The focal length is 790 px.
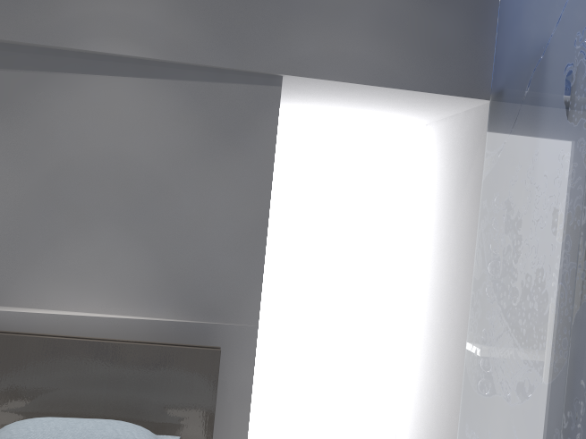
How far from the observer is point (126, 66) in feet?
11.1

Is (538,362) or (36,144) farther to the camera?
(36,144)

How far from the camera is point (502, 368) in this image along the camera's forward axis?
312 cm

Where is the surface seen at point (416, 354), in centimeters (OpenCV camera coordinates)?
(69, 75, 440)

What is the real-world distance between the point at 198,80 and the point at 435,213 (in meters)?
1.58

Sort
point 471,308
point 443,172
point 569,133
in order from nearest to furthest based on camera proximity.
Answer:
point 569,133 < point 471,308 < point 443,172

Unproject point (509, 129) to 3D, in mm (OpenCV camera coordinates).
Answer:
(901, -376, 3286)

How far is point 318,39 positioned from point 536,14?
0.92m

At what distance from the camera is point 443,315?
4.00 meters

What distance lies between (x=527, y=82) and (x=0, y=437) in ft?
7.76

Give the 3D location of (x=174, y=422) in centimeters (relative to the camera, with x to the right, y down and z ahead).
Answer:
(-48, 82, 321)

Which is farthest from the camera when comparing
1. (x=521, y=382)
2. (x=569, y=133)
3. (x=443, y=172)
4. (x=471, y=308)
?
(x=443, y=172)

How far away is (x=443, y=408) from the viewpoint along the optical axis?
3.86 metres

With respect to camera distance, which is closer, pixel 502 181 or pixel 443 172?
pixel 502 181

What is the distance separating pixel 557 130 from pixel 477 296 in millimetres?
936

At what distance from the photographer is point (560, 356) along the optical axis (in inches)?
104

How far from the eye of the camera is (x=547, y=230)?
2.84 meters

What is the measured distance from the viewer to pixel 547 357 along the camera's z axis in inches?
108

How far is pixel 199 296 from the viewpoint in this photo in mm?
3444

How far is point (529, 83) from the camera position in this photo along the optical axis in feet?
10.2

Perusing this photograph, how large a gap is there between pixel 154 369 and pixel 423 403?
1631 mm

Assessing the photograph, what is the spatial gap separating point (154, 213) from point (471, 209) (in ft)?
4.82

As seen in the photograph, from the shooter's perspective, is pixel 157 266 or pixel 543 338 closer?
pixel 543 338
